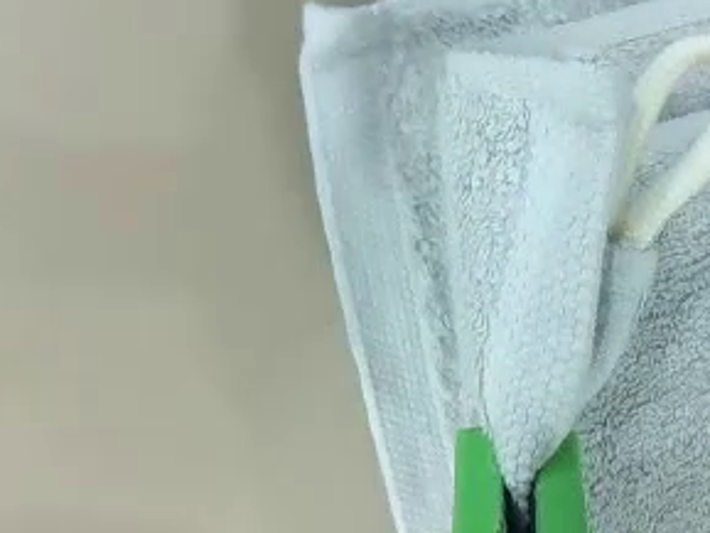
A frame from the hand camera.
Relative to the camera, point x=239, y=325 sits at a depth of 9.3 inches.
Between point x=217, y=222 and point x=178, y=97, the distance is 1.3 inches.
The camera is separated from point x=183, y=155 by 8.8 inches.
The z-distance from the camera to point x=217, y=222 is 9.0 inches.
